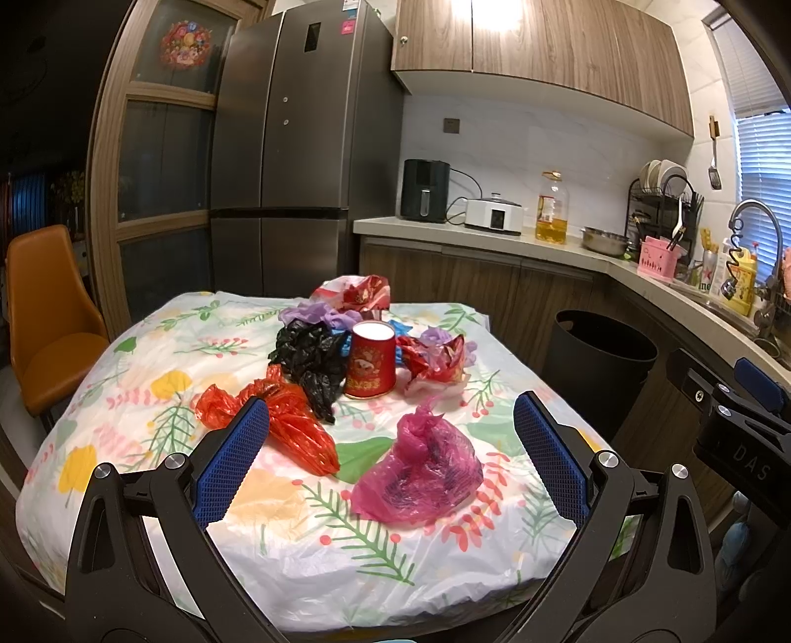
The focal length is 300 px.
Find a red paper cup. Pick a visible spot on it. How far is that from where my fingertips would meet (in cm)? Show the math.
Where the fingertips would meet: pixel (391, 394), depth ≈ 13.1 cm
Red paper cup: pixel (371, 358), depth ≈ 34.9 cm
Forward = object depth − fingertip depth = 34.9 − 13.1 = 21.8 cm
Right of the fingertips ≈ -2.4 cm
Down from the fingertips ≈ 1.5 cm
Straight-line distance = √(forward² + right² + down²) = √(21.8² + (-2.4)² + 1.5²) = 22.0 cm
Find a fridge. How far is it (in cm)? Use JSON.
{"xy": [292, 148], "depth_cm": 95.5}
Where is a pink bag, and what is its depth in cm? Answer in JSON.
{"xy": [420, 475], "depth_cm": 23.7}
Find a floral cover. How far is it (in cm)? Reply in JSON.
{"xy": [296, 533], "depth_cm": 19.0}
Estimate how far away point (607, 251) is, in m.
1.134
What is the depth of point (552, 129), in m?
1.217
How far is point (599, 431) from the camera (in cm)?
41.2
